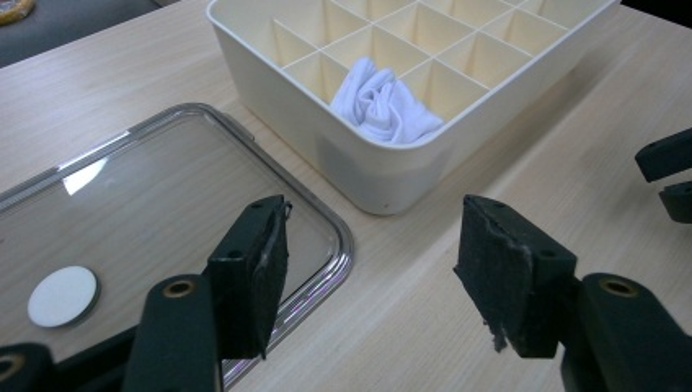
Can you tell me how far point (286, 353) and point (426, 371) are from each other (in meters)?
0.076

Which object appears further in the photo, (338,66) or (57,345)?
(338,66)

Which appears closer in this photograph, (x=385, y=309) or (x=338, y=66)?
(x=385, y=309)

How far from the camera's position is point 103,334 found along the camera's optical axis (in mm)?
197

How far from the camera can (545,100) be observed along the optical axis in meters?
0.311

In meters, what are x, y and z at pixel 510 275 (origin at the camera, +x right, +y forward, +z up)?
(0.036, 0.077, -0.017)

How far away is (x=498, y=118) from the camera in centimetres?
24.9

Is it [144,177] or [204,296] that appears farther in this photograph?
[144,177]

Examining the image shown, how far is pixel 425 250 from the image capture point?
0.228 meters

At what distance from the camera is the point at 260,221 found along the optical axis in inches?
3.35

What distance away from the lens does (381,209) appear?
0.228m

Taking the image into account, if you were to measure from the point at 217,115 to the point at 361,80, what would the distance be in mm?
134

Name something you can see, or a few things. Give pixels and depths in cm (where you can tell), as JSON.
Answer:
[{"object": "cream plastic divider box", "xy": [327, 155], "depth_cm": 22.7}, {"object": "pale wood-grain table", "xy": [508, 164], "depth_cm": 26.9}, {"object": "white cloth", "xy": [384, 102], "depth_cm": 20.9}, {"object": "glossy clear lid", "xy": [165, 203]}]

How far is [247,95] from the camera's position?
27.6cm

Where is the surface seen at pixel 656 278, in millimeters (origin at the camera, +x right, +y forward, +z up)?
(193, 218, -51)

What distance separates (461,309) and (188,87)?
0.950ft

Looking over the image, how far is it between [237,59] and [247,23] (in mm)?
57

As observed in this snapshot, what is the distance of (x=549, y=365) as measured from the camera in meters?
0.189
